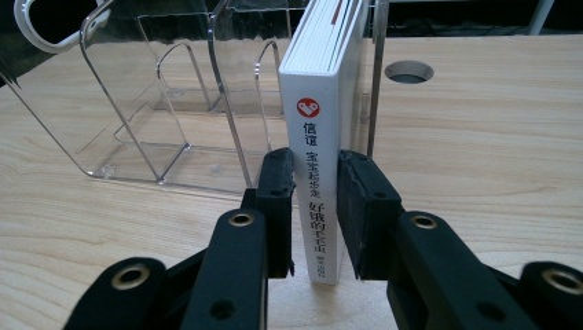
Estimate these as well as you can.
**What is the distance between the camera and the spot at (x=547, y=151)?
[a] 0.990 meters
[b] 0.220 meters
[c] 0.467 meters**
[b] 0.220 meters

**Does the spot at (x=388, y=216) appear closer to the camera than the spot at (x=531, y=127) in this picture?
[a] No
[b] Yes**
[b] Yes

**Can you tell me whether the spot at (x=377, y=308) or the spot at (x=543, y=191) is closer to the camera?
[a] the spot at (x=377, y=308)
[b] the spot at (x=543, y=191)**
[a] the spot at (x=377, y=308)

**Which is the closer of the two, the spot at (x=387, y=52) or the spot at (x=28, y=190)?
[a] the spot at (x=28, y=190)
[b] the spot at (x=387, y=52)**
[a] the spot at (x=28, y=190)

